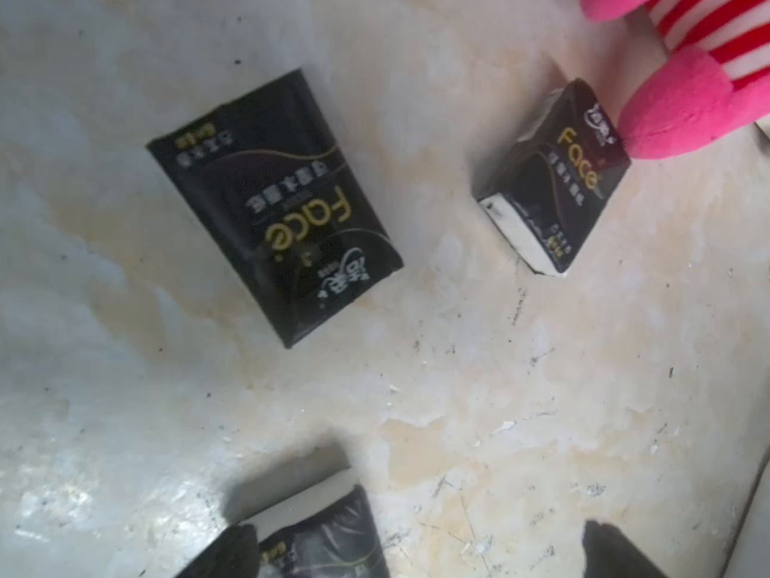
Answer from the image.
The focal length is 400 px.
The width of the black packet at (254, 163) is 4.3 cm.
